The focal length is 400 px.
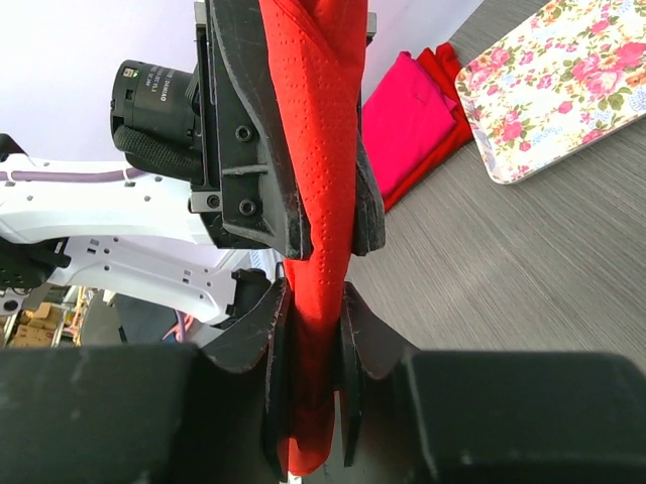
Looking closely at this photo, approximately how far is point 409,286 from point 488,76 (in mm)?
295

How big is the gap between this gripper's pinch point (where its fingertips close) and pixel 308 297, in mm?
48

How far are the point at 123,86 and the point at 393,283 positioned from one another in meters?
0.38

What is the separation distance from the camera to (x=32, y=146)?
616mm

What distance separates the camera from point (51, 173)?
0.31 m

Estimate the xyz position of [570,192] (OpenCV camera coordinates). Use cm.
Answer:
(24.3, -4.9, 38.7)

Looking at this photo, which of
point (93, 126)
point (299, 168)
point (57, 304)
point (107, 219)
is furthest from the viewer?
point (57, 304)

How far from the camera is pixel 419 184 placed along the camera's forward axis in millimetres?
542

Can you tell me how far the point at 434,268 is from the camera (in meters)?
0.47

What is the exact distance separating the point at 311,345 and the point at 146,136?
188mm

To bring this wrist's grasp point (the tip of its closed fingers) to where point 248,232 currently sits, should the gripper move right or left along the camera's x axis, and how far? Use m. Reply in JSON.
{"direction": "left", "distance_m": 0.025}

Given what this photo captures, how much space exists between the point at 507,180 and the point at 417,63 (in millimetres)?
265

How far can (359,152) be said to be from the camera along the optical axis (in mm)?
107

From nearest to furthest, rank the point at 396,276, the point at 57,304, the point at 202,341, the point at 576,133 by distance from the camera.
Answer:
1. the point at 576,133
2. the point at 396,276
3. the point at 202,341
4. the point at 57,304

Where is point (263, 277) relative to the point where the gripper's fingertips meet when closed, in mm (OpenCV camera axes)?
(-82, 32, 401)

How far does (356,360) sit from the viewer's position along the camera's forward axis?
0.247 feet

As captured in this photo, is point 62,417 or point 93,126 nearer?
point 62,417

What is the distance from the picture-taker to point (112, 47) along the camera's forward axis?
21.68 inches

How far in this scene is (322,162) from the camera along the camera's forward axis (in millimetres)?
89

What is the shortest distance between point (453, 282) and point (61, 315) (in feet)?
14.24

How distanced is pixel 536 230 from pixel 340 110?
37.6 cm

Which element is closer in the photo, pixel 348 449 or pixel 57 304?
pixel 348 449

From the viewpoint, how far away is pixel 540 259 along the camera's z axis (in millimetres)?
385

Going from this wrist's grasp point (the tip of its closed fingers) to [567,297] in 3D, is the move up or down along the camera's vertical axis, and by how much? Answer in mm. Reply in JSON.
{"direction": "down", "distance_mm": 33}

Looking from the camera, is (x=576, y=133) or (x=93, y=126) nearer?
(x=576, y=133)

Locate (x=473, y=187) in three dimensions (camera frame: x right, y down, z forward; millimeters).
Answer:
(180, -66, 475)

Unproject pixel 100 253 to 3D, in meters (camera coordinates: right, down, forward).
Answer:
(-0.236, 0.013, 0.413)
